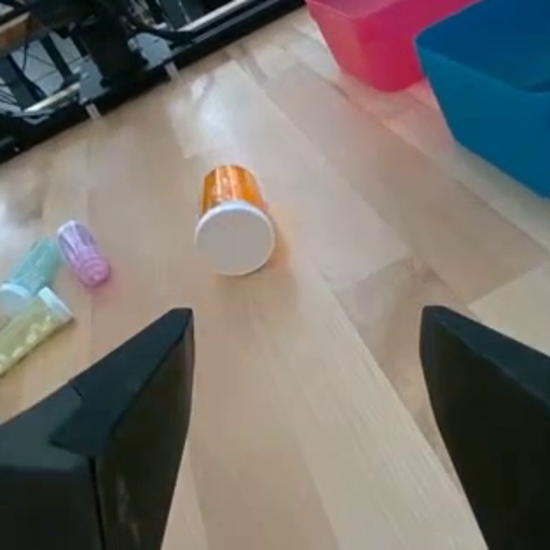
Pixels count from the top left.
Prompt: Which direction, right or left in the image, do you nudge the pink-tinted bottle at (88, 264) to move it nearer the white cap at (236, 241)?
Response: Right.

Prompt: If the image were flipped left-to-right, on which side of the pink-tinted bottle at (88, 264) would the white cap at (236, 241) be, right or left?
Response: Left.

